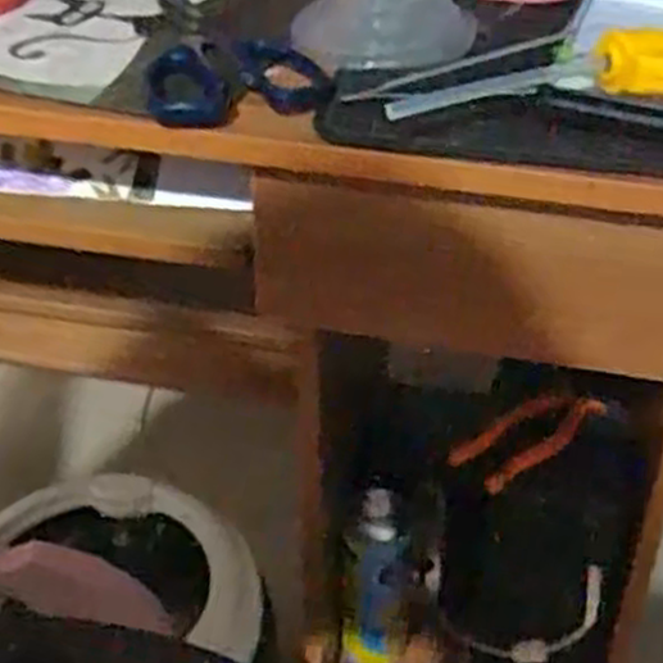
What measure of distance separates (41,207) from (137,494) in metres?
0.309

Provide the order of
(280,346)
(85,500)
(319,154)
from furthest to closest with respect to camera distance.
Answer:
(280,346) → (85,500) → (319,154)

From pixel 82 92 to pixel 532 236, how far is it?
24.0 centimetres

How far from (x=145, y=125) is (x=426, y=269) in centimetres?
16.3

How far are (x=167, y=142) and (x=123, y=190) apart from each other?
125 mm

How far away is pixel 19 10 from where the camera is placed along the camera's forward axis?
0.577 metres

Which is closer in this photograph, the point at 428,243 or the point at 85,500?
the point at 428,243

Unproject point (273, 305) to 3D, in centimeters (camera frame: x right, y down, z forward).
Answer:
(-3.4, -1.7, 59.2)

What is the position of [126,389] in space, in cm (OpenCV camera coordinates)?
(-27.4, 7.3, 136.5)

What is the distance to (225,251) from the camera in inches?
22.85

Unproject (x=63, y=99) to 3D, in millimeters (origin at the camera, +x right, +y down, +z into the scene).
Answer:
(-135, -118, 501)

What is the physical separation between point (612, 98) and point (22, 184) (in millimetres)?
361

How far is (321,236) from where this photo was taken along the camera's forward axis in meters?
0.539

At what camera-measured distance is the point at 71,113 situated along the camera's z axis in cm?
48.9

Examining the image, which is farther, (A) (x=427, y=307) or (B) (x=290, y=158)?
(A) (x=427, y=307)

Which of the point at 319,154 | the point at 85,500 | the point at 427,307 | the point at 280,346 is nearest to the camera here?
the point at 319,154

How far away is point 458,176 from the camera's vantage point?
1.490 feet

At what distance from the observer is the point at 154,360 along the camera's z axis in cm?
100.1

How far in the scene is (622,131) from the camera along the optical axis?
0.455 meters

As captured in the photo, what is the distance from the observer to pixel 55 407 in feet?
4.467

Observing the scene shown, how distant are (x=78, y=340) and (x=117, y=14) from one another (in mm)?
488

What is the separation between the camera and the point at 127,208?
603 millimetres
